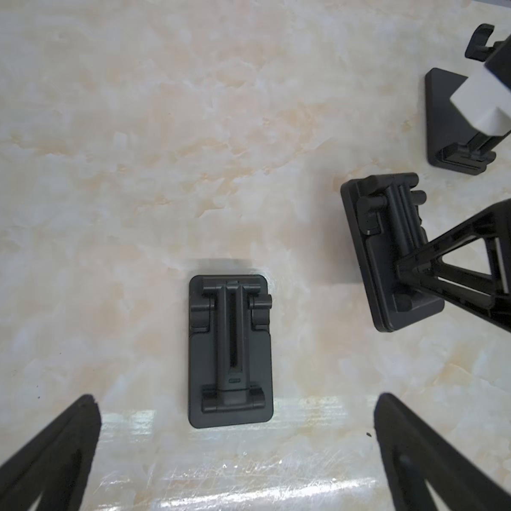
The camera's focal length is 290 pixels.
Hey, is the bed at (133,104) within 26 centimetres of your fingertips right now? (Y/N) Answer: I can't tell, because I don't see any bed.
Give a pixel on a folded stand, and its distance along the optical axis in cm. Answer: (229,351), 22.6 centimetres
